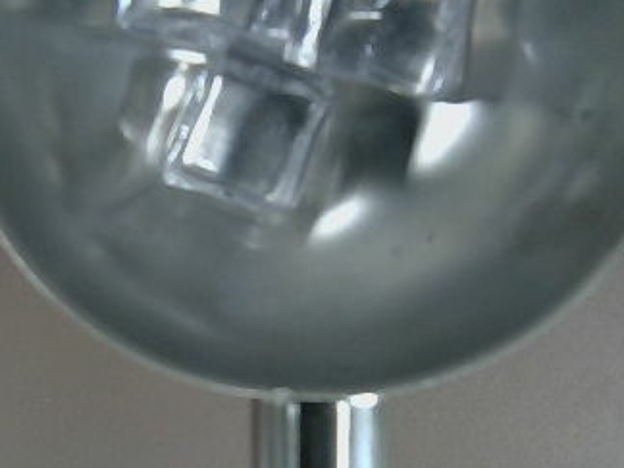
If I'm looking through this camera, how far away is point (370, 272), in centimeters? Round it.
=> 13
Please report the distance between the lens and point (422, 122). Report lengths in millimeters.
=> 141
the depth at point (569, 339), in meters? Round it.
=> 0.33
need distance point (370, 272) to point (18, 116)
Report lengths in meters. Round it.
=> 0.06
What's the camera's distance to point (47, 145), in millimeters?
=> 134
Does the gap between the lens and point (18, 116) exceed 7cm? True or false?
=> True.
